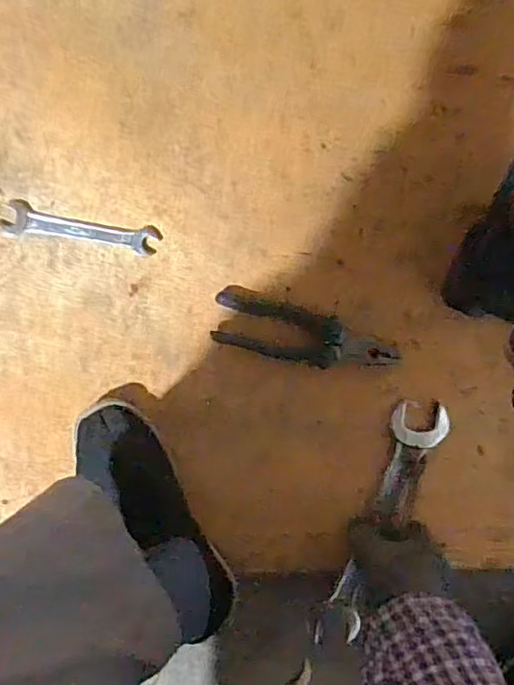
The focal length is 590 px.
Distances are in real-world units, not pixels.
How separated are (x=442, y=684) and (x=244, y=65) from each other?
574 mm

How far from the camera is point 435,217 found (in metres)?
0.61

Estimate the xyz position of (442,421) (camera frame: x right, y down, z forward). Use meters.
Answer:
(0.198, 0.085, 0.628)

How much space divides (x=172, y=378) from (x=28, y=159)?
0.27 meters

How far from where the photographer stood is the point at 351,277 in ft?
2.05

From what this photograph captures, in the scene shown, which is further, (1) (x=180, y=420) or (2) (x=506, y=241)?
(1) (x=180, y=420)

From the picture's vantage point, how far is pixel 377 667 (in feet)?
1.51

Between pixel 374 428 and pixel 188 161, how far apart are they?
342 millimetres

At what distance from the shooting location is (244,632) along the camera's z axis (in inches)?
26.29

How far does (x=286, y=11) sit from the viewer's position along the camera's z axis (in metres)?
0.61

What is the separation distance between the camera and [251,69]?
60.5cm

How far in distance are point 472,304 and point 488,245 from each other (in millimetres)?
60

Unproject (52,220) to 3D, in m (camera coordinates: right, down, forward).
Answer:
(-0.211, -0.125, 0.619)

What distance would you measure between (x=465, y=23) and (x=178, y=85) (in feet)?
0.98

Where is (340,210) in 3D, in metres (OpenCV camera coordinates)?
(0.087, -0.138, 0.622)

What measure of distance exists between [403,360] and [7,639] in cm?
44.1

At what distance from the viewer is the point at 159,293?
62.5 cm

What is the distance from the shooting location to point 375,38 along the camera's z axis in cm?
61.1

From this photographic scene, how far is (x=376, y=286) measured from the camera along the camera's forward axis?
2.052ft
